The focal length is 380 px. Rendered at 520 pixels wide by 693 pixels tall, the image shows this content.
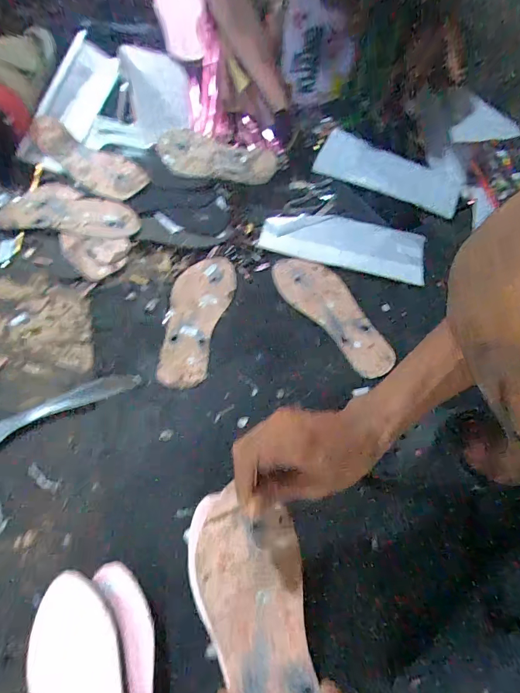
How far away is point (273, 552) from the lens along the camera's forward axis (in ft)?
1.129

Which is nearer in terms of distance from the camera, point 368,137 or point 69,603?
point 69,603

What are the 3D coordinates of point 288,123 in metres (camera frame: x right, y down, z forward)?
(0.059, -0.455, 0.772)

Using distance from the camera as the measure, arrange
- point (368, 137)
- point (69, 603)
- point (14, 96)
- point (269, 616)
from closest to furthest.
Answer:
1. point (269, 616)
2. point (69, 603)
3. point (14, 96)
4. point (368, 137)

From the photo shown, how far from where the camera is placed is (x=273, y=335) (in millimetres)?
570

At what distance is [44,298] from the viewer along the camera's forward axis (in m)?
0.587

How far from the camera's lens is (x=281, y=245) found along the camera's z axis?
0.664 m

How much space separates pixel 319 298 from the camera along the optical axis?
0.604 meters

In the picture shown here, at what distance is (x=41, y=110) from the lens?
918mm

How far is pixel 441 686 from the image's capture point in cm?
27.3

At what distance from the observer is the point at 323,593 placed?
32.6cm

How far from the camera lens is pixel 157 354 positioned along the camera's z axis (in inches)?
21.24

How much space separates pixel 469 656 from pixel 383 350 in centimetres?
37.6

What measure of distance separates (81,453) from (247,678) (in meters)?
0.312

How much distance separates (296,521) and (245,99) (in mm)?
755

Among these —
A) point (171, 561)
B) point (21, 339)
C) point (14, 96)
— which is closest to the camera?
point (171, 561)

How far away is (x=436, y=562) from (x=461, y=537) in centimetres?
2.9

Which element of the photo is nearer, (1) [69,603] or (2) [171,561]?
(1) [69,603]

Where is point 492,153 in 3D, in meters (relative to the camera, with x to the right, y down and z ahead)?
(0.453, -0.376, 0.737)

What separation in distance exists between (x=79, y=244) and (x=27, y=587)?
489 millimetres

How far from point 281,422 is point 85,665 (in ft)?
1.013

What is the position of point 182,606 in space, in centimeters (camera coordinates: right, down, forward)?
(-8.6, 29.0, 42.1)
